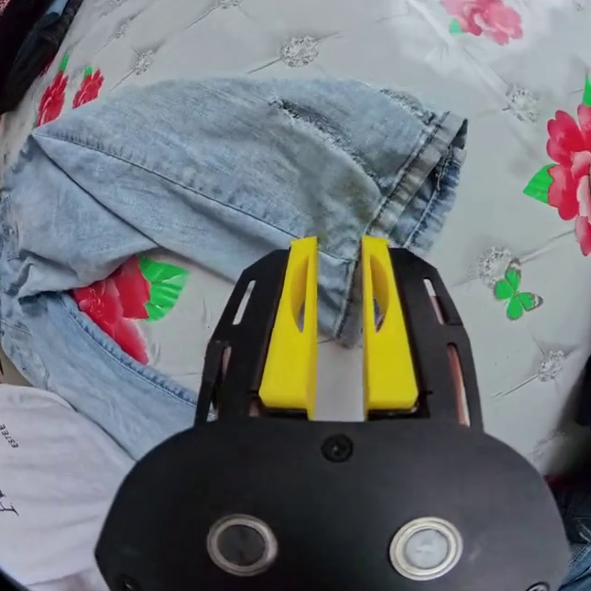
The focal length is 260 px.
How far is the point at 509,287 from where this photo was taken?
16.7 cm

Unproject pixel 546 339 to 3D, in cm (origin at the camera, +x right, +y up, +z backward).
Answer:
(22.6, -5.3, -16.6)

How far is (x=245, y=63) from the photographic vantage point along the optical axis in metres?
0.18

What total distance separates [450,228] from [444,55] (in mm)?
158

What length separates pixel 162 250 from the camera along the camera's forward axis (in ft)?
0.80

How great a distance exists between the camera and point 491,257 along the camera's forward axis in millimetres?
166

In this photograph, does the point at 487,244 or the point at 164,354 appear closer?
the point at 487,244

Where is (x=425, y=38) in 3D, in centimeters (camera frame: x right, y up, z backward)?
(10.9, 22.1, -12.9)

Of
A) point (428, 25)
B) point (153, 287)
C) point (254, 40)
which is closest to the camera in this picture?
point (428, 25)

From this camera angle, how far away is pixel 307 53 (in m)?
0.16

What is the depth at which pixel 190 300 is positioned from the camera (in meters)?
0.25

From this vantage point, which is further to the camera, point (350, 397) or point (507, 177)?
point (350, 397)

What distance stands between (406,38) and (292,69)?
10.8cm

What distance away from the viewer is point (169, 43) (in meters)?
0.19

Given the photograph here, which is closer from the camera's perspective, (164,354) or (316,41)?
(316,41)

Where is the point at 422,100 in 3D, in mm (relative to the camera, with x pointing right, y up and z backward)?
(100, 153, -149)

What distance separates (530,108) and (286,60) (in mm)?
230

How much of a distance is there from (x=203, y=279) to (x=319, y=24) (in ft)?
0.88

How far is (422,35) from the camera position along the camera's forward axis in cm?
12.9

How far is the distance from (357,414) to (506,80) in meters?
0.34

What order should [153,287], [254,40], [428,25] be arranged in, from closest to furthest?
[428,25]
[254,40]
[153,287]

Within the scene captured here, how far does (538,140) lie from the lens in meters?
0.13

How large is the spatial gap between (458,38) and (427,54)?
0.04 metres
